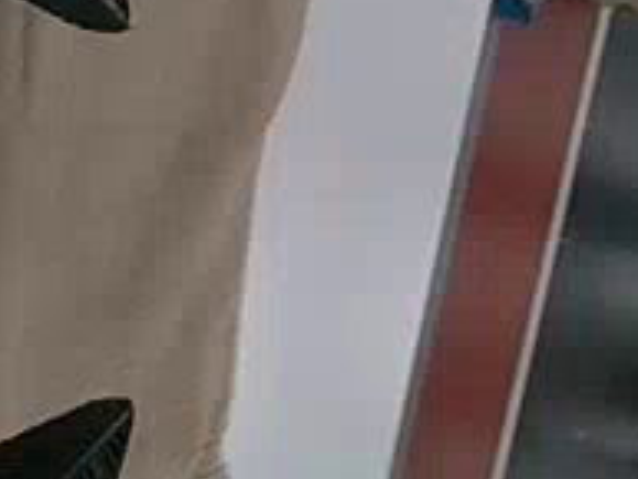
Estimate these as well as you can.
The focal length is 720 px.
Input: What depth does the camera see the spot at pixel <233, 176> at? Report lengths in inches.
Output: 15.6
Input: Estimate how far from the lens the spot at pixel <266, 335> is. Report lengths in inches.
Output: 17.8
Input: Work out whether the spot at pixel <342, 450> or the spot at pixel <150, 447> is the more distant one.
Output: spot at pixel <342, 450>
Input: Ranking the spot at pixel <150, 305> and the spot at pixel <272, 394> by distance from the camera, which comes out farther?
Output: spot at pixel <272, 394>
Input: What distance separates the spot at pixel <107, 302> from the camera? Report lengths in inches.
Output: 14.2
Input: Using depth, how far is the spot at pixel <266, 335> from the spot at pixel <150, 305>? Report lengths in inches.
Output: 3.7
